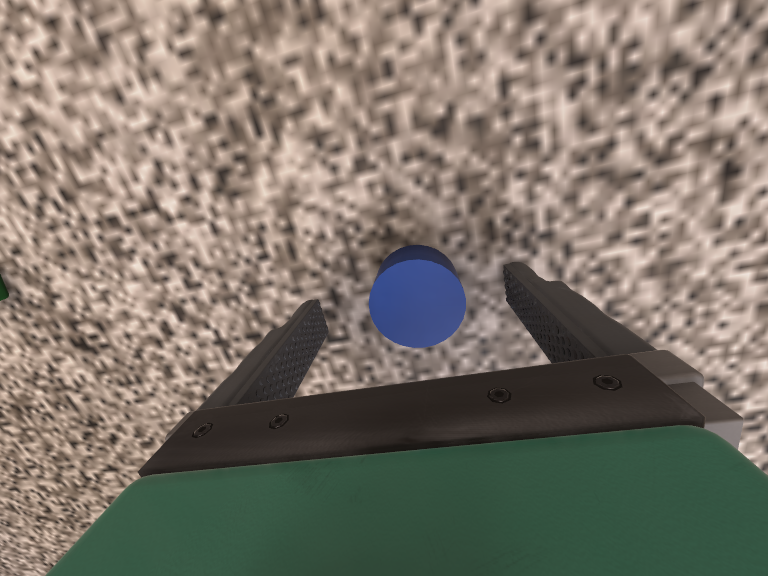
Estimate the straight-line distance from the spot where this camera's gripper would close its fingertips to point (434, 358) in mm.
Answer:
67

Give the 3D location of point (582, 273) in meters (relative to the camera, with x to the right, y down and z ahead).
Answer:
(0.127, -0.009, 0.195)

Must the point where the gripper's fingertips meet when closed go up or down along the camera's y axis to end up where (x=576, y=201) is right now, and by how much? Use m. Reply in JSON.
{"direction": "up", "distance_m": 0.059}

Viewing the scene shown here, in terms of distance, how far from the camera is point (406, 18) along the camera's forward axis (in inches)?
6.16

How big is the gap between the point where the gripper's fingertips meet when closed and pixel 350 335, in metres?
0.066

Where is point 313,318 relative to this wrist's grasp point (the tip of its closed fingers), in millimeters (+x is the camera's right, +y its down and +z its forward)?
(-57, 10, -8)

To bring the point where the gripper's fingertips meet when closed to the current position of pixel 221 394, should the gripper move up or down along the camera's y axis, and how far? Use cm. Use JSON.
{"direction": "down", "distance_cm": 3.1}

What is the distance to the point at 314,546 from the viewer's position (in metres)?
0.044

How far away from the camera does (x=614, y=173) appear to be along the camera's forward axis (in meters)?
0.173

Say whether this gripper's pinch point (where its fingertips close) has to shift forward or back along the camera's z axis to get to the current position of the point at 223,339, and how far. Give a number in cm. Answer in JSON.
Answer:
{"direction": "forward", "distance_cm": 5.6}

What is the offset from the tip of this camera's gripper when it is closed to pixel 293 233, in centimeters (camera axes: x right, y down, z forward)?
(-7.6, -4.4, 1.9)

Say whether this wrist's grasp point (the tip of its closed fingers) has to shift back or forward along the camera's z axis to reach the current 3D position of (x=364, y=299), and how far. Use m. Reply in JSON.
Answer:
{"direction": "forward", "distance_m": 0.031}

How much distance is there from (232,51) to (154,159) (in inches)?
3.30

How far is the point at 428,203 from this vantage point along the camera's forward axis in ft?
0.618

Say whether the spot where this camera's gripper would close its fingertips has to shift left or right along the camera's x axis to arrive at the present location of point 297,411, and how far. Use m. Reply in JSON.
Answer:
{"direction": "left", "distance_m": 0.037}

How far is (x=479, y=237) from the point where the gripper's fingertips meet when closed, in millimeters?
60

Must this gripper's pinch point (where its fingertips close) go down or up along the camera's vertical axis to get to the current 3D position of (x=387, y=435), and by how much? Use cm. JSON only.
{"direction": "down", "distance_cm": 2.2}

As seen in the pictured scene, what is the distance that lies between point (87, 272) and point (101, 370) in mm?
93

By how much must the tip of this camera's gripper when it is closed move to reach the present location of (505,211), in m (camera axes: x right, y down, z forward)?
(0.058, -0.054, 0.001)

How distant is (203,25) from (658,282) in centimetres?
30.7
